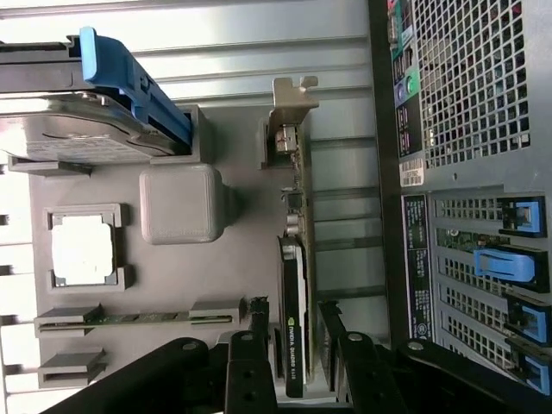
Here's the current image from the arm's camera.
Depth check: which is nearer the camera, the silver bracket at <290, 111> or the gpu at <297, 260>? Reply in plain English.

Comparing the silver bracket at <290, 111> with the gpu at <297, 260>, the nearer to the camera is the silver bracket.

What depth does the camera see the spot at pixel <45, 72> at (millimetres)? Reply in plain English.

From the viewpoint of this photo, the spot at pixel <45, 72> is 112 millimetres away.

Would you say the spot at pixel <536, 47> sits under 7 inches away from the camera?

yep

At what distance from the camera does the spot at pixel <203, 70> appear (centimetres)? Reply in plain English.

Looking through the camera, the spot at pixel <203, 70> is about 26.6 centimetres away.

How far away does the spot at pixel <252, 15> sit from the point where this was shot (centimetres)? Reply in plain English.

The spot at pixel <252, 15> is at a depth of 26.5 centimetres.

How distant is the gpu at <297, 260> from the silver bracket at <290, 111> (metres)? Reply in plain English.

Taking depth into account, the silver bracket at <290, 111> and the gpu at <297, 260> are 0.081 metres apart.

